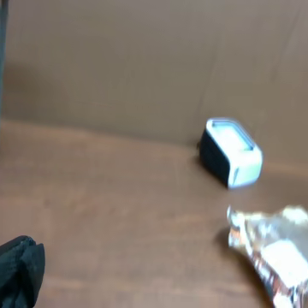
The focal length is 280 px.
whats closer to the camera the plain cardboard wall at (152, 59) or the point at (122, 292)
The point at (122, 292).
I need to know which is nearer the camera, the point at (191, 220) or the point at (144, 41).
The point at (191, 220).
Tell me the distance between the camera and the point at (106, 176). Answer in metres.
~0.478 m.
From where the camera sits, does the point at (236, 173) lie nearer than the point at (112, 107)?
Yes.
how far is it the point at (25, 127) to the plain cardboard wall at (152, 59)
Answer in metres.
~0.299 m.
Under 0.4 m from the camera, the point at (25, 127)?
No.
